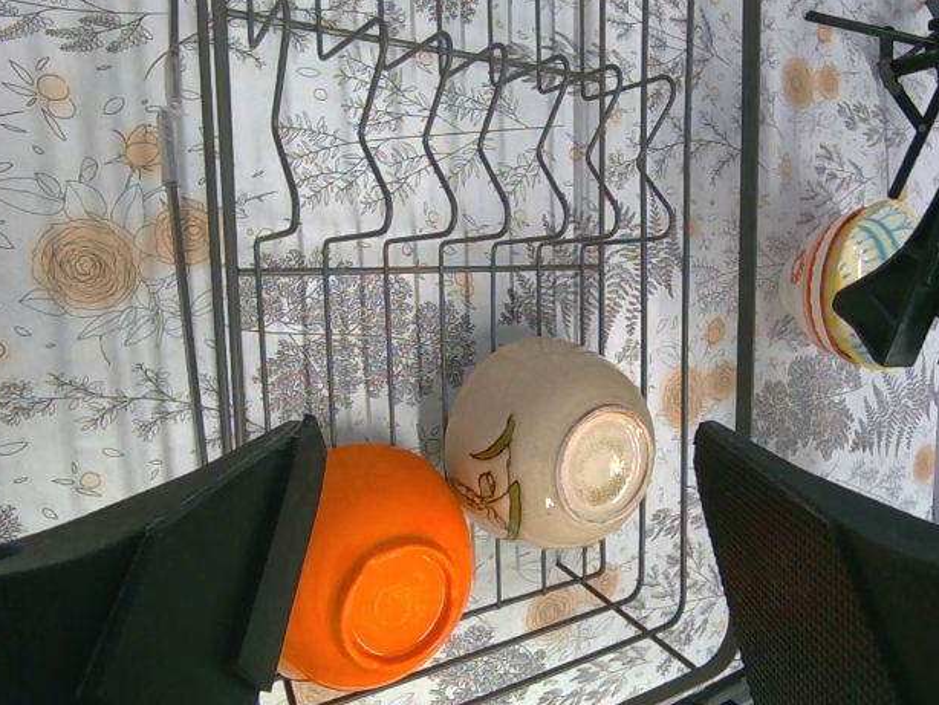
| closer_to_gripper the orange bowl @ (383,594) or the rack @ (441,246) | The orange bowl |
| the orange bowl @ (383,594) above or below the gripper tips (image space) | Below |
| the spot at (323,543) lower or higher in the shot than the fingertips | Lower |
